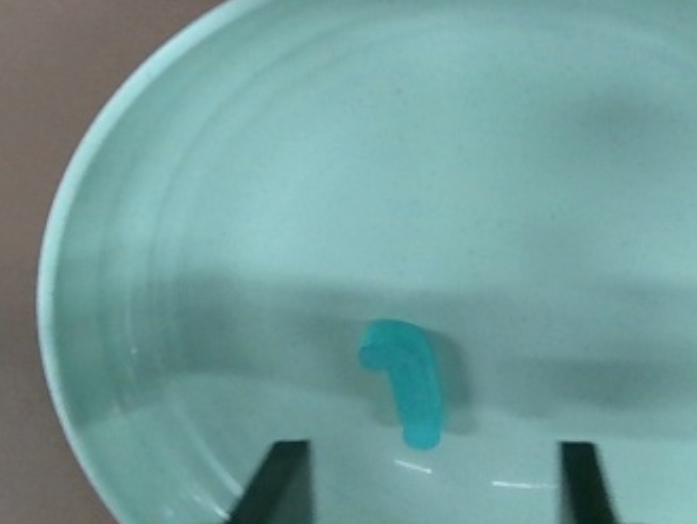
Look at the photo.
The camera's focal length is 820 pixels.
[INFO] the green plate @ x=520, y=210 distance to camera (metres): 0.171
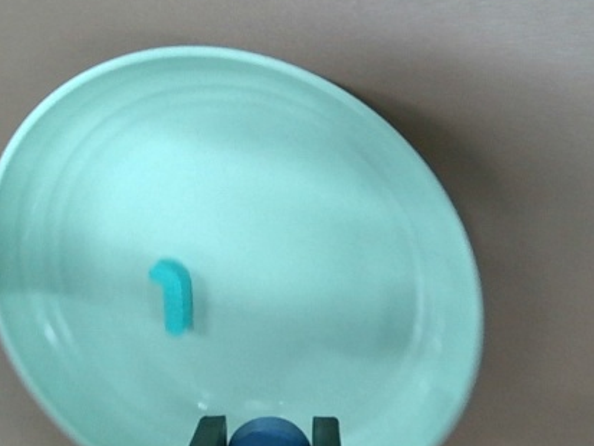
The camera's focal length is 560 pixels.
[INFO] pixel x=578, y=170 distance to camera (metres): 0.194
